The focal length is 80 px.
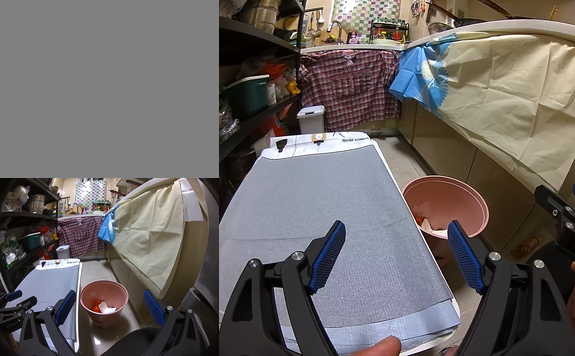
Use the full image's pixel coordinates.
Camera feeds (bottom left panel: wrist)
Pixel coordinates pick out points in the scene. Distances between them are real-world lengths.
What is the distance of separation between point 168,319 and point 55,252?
5.035ft

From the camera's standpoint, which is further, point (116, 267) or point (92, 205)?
point (92, 205)

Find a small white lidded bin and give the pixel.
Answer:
[63, 251]

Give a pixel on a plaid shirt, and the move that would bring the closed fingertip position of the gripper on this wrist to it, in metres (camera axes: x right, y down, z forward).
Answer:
(82, 235), offset (-0.448, -0.567, 1.126)

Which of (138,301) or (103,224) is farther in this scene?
(103,224)

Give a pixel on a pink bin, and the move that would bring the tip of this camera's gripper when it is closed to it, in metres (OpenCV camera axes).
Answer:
[104, 301], offset (-0.040, 0.206, 0.446)

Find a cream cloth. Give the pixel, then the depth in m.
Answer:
[150, 235], 0.252 m

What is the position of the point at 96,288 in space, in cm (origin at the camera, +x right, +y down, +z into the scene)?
(-8.1, 13.4, 52.2)

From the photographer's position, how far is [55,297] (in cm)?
31.8

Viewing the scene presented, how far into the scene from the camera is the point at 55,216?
0.979 metres

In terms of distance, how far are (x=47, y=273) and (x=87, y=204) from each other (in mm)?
1800

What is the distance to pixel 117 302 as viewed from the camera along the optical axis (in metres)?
0.523

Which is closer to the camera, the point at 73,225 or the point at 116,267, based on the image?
the point at 116,267

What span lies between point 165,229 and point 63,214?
204.4 centimetres

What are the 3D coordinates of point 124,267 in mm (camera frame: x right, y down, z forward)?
(120, -2, 667)

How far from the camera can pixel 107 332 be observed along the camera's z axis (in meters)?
0.441

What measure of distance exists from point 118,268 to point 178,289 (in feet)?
2.073

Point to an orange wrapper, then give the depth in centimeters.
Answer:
(96, 305), 52.2 centimeters

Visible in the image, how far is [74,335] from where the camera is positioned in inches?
6.86

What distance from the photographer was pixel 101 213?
126.7 centimetres

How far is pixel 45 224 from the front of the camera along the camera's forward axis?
0.920m

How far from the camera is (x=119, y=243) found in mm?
548
